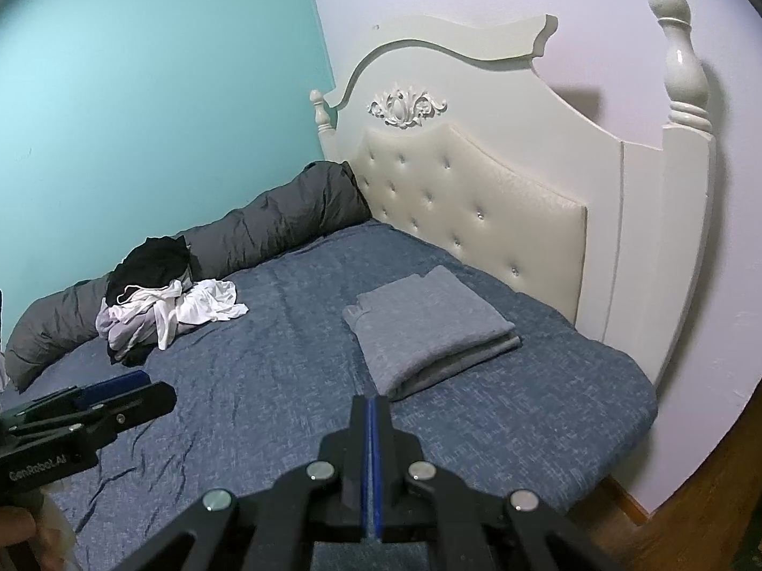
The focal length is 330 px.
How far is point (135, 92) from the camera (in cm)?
84.4
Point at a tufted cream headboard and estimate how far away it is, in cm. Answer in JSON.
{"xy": [462, 149], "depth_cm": 56.8}
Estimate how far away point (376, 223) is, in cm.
109.7
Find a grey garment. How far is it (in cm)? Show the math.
Location: (420, 330)
Edge pixels: (363, 354), (483, 300)
Apparent size = √((483 - 363)² + (354 - 300)²) = 132 px
True size ≈ 22.5 cm
Depth = focal length · true size / apparent size = 330 · 22.5 / 132 = 56.2 cm
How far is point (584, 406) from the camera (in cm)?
34.8
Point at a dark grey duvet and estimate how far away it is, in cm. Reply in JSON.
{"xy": [545, 417], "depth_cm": 36.1}
